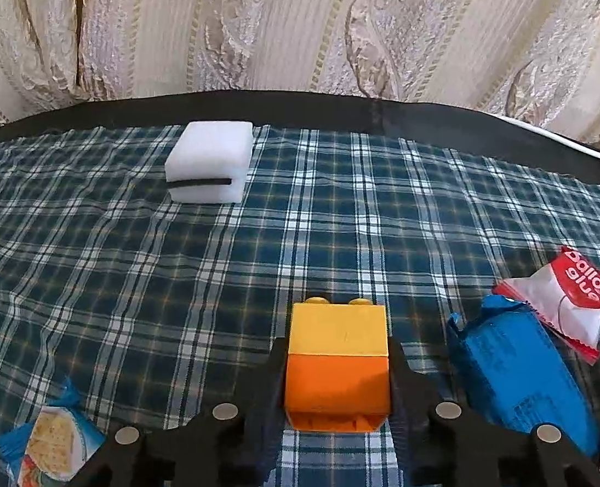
Say the depth of the stacked toy brick at (335,359).
9.8 cm

Looking at this photo, what's the depth of the point at (341,87)?
29.5 cm

What depth does the camera see the point at (113,159) at?
22.3 cm

Tell me the distance between the stacked toy brick at (335,359) and the blue snack packet at (521,380).
7.5 cm

depth check: the plaid cloth at (118,268) vs the blue snack packet at (521,380), which is farther
The plaid cloth

Between the plaid cloth at (118,268) and the point at (213,203), how far is it?
6.6 cm

